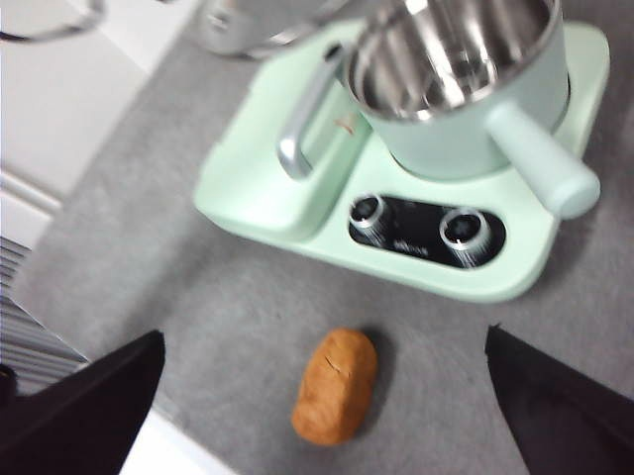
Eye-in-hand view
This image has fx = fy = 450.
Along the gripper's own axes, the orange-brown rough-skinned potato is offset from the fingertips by 1 cm right, 16 cm down and 18 cm forward.
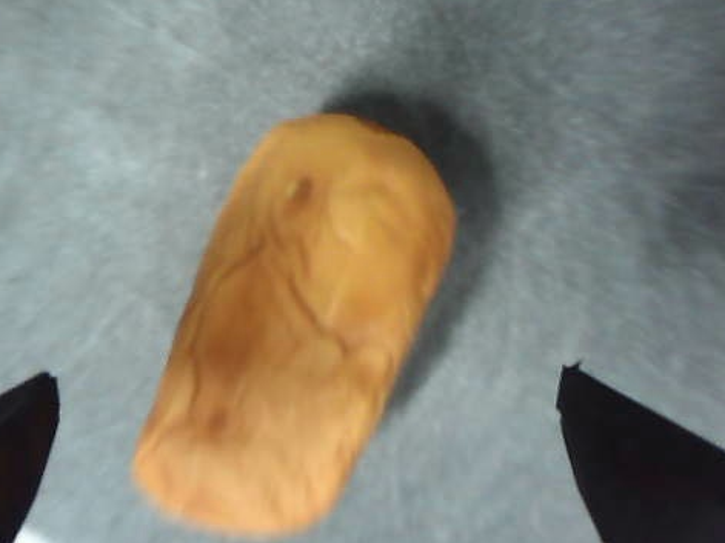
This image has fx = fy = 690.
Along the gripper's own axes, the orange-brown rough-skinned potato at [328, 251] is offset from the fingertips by 0 cm right, 2 cm up and 1 cm forward.
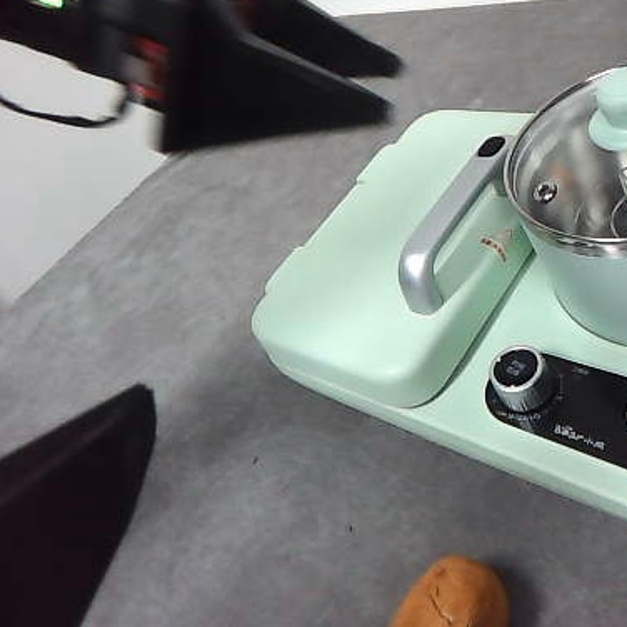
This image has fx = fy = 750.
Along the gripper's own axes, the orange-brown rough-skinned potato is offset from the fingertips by 2 cm right, 24 cm down and 18 cm forward.
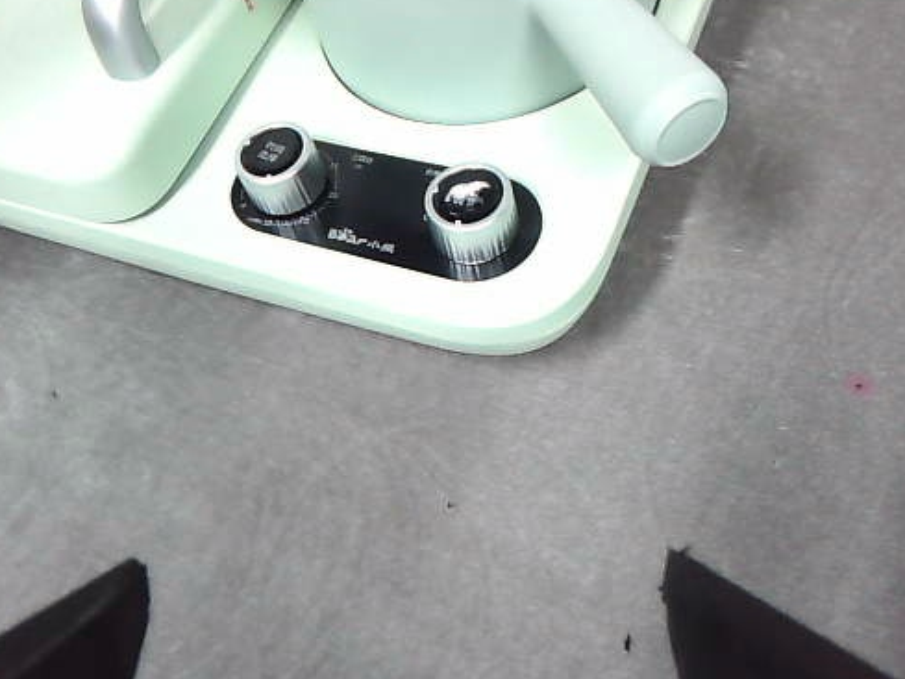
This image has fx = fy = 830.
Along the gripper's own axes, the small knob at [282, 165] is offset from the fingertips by 5 cm left, 3 cm up and 24 cm forward.
